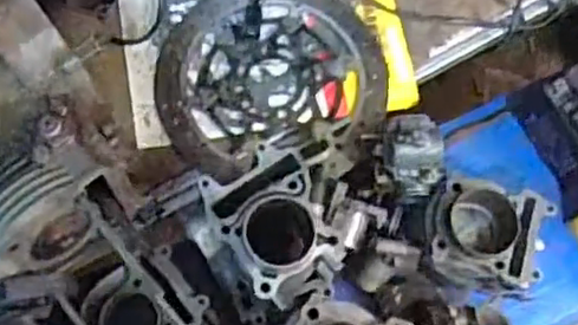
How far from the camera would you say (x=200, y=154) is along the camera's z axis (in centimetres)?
79.2

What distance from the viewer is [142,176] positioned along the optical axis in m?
0.78

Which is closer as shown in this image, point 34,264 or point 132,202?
point 34,264

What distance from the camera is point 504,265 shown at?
0.77m

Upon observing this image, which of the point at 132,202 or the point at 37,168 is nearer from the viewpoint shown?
the point at 37,168

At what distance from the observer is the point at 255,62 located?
828 mm

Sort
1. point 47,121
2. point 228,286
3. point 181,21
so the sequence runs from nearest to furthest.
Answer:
point 47,121
point 228,286
point 181,21

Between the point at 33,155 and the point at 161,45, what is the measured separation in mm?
284

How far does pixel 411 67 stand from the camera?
0.84 meters

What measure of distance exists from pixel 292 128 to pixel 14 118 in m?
0.31

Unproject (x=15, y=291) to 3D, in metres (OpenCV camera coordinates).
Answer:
(-0.221, 0.104, 0.601)

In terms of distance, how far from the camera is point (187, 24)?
83.4 centimetres

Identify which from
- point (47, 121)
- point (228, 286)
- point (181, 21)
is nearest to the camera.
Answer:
point (47, 121)

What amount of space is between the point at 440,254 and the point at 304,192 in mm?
180

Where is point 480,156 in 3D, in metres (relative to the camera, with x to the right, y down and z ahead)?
(0.231, -0.007, 0.907)

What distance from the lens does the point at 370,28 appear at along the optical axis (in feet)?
2.78

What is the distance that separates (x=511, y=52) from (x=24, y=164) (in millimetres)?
1058

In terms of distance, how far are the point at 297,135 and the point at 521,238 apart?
10.07 inches

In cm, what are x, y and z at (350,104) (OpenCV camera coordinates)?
(6.7, -6.4, 82.0)

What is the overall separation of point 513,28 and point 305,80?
26.7 cm

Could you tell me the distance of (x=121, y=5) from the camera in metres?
0.83

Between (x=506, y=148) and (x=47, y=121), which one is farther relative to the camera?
(x=506, y=148)

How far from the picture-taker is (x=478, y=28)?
88.1 cm
